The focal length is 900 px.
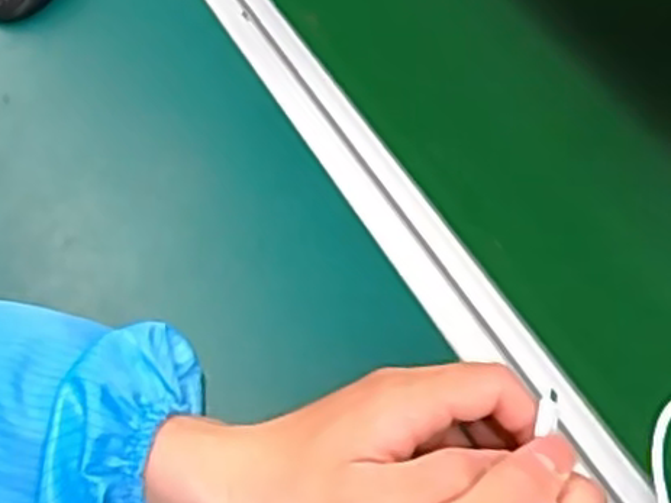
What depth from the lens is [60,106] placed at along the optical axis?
1.956 ft

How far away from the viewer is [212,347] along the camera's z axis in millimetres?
517

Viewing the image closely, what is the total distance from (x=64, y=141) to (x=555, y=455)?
1.196 ft

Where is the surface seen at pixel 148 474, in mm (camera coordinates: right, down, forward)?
(-83, 97, 404)

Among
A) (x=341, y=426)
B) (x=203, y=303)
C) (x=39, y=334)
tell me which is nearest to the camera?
(x=341, y=426)

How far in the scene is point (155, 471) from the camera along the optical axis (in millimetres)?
403

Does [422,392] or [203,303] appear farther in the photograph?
[203,303]

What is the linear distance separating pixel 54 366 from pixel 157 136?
8.20 inches

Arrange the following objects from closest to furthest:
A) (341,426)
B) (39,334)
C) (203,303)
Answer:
(341,426) → (39,334) → (203,303)

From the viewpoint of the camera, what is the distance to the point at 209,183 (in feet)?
1.870

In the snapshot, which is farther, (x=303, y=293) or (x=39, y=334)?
(x=303, y=293)

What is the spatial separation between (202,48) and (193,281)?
0.600 feet

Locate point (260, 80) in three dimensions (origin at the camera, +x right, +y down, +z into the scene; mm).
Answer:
(-52, -117, 607)

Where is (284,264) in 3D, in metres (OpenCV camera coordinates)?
(-0.031, 0.007, 0.545)

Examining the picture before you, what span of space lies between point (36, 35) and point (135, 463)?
0.365 metres

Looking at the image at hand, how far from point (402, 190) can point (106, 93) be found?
216 millimetres

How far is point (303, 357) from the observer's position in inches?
20.46

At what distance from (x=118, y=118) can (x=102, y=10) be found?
10.6 centimetres

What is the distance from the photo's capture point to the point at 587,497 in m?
0.392

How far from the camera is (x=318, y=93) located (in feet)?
1.958

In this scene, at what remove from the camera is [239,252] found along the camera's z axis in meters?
0.547

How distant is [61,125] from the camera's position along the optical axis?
58.8 centimetres
